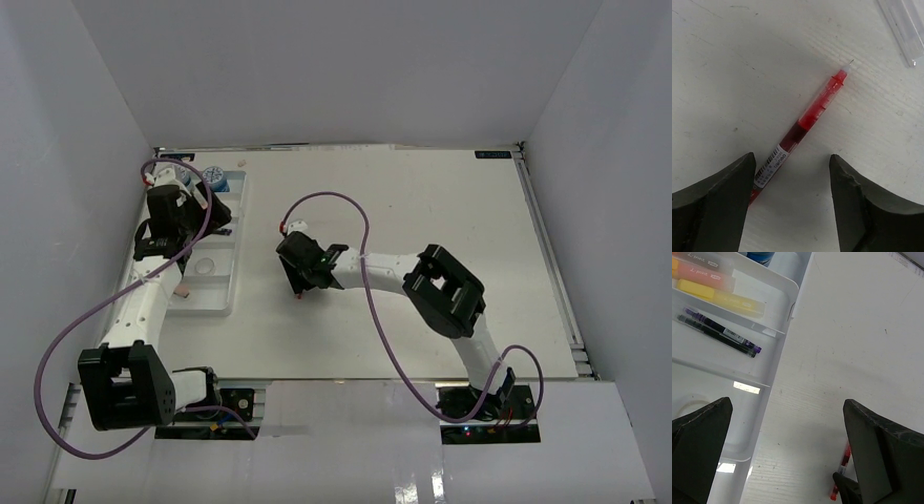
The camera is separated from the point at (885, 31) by 13.2 centimetres.
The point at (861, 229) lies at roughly 6.9 centimetres from the camera.
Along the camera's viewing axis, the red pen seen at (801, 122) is 14.0 centimetres out.
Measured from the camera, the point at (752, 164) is 13.9 centimetres away.
